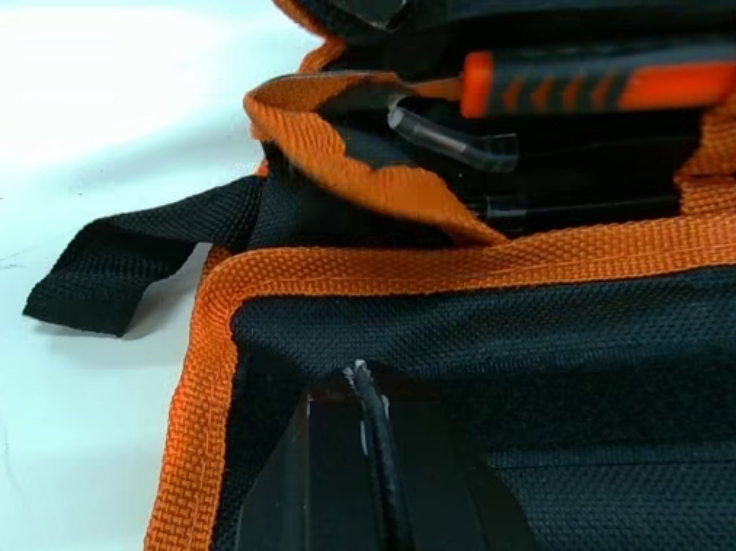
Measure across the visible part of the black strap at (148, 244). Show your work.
True span ≈ 4.8 cm
Endpoints: (49, 323), (225, 185)
Span in the image = √((225 − 49)² + (323 − 185)²) = 224 px
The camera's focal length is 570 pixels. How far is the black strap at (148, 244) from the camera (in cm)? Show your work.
Distance from the camera = focal length × true span / span in the image = 570 × 4.8 / 224 = 12.2 cm
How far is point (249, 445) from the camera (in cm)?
9.9
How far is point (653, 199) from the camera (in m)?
0.108
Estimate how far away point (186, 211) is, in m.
0.123
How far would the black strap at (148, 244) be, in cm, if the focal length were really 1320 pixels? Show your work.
Distance from the camera = focal length × true span / span in the image = 1320 × 4.8 / 224 = 28.3 cm
